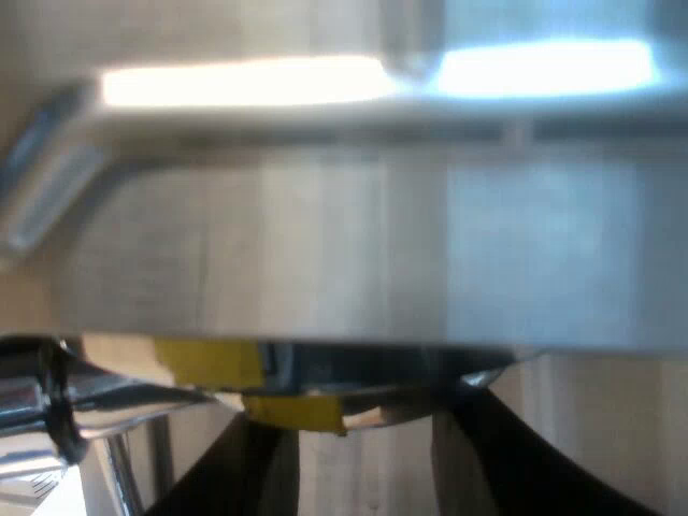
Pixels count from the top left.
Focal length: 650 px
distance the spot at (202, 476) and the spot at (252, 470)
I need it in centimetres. about 0.6 centimetres
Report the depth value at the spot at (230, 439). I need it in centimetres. about 8.6 centimetres
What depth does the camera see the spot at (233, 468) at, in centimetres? about 7.9 centimetres
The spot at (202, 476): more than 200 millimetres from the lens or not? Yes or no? no
